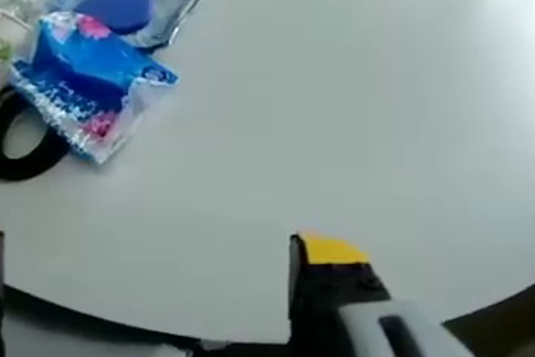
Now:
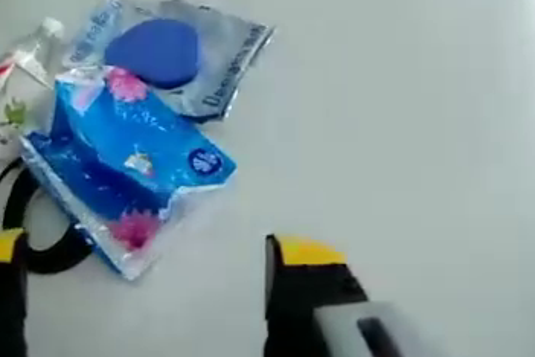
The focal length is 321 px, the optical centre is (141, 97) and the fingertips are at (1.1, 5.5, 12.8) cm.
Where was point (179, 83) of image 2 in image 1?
[133, 28]
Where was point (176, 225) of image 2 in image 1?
[134, 119]
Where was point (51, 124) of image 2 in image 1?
[33, 54]
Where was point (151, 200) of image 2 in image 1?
[115, 96]
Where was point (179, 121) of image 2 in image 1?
[135, 51]
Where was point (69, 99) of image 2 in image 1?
[51, 33]
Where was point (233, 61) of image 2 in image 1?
[175, 11]
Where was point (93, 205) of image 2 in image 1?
[68, 109]
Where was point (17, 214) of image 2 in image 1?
out of view
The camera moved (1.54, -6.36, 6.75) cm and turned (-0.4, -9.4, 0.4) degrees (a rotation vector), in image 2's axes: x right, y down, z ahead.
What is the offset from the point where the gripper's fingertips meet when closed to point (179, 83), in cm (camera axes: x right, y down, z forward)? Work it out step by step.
Match in image 1: (133, 28)
Lens distortion: small
With the camera's turn undone = (133, 28) rotated by (0.4, 9.4, -0.4) degrees = (185, 25)
Parallax in y = 25 - 83 = -58 px
Pixels from centre = 25 - 97 = -72 px
Depth = (focal length · move down - pixels from centre · move ahead) / parallax = (321 · (-6.36) - (-72) · 6.75) / (-58) = (-2041.56 - (-486)) / (-58) = -1555.56 / (-58) = 26.8 cm
Right of the camera = (x - centre x) · depth / focal length = (179 - 141) · 26.8 / 321 = 3.2 cm
Down from the camera = (y - centre y) · depth / focal length = (83 - 97) · 26.8 / 321 = -1.2 cm
From the fingertips = (right, down, depth) - fingertips = (3.2, -1.2, 26.8) - (1.1, 5.5, 12.8) = (2.1, -6.7, 14.0) cm
Between the fingers? no
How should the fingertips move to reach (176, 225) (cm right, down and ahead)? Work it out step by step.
Match in image 1: (134, 119)
Lens distortion: too large to triangulate
Depth by eye ≈ 19.2 cm
Right of the camera ≈ 2.2 cm
Down from the camera ≈ 8.1 cm
From the fingertips = (right, down, depth) - fingertips = (2.2, 8.1, 19.2) - (1.1, 5.5, 12.8) = (1.1, 2.6, 6.4) cm
Between the fingers? no
